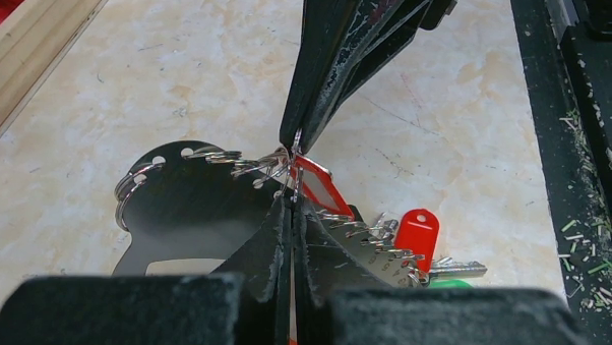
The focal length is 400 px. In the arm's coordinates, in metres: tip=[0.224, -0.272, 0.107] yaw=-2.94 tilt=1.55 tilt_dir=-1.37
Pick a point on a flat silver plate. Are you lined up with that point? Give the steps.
Flat silver plate: at (189, 208)
Going straight down, the gripper lands at: (321, 297)
Gap right in the image ≈ -0.035 m
Gap up in the image ≈ -0.006 m (measured parallel to the ground, though from here the point appears above the landing spot)
Image right, in the arm's axes = (cos(yaw), sin(yaw)) = (cos(-2.94), sin(-2.94)) = (-0.980, -0.200)
Image up, in the arm's axes = (-sin(yaw), cos(yaw)) = (0.200, -0.980)
Move = gap right × image right + gap up × image up = -0.035 × (-0.980, -0.200) + (-0.006) × (0.200, -0.980) = (0.033, 0.013) m
New position = tip + move = (0.224, -0.272) + (0.033, 0.013) = (0.257, -0.259) m
Distance to move = √(0.033² + 0.013²) = 0.035 m
Lined up (within 0.02 m)? 0.035 ≥ 0.02, so no
